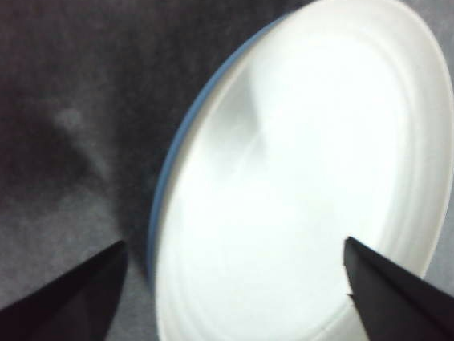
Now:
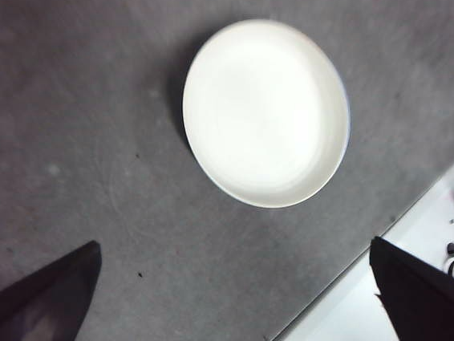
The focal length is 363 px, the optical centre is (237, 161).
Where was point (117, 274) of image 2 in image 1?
out of view
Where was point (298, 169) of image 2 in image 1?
[337, 294]
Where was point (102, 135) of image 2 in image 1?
out of view
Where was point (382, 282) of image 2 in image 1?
on the gripper
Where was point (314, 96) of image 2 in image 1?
[397, 160]
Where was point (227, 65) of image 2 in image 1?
[276, 72]
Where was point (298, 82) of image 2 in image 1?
[382, 128]
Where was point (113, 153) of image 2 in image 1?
out of view
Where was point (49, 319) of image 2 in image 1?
on the gripper
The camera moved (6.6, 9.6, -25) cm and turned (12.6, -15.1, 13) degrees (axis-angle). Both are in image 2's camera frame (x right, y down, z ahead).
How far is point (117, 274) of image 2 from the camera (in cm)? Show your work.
In image 1: out of view, so can't triangulate
Depth ≈ 37.1 cm
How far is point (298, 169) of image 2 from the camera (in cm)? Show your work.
In image 1: (337, 294)
Lens distortion: small
Without the rotation = (337, 294) rotated by (-12.6, 15.1, -13) degrees = (518, 374)
Disparity in x = 518 − 298 = 220 px
Pixels from centre = 518 − 237 = 281 px
Depth = (focal length × move right − pixels from centre × move ahead) / disparity = (363 × 6.6 − 281 × (-25)) / 220 = (2395.8 − (-7025)) / 220 = 9420.8 / 220 = 42.8 cm
